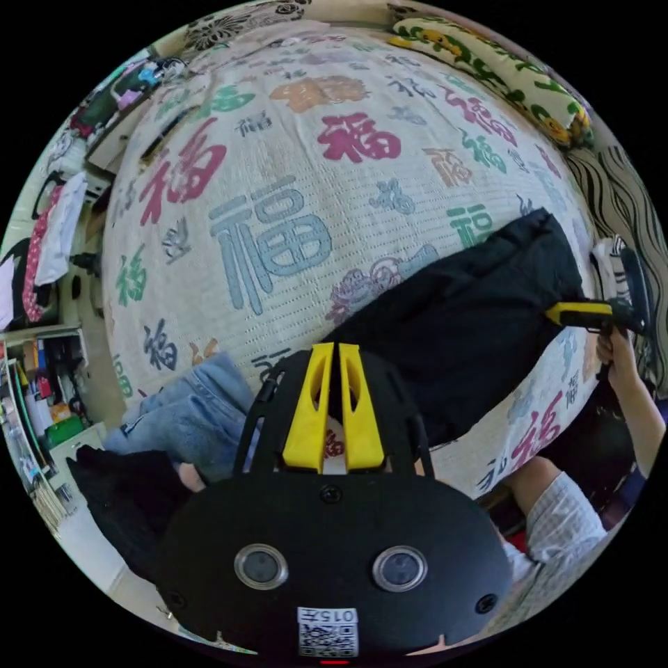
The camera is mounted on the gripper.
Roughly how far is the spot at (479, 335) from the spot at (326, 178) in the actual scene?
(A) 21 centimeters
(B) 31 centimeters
B
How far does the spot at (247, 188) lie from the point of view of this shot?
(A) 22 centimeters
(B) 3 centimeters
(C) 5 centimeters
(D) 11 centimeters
A
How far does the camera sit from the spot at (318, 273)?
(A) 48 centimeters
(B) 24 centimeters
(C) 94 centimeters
B
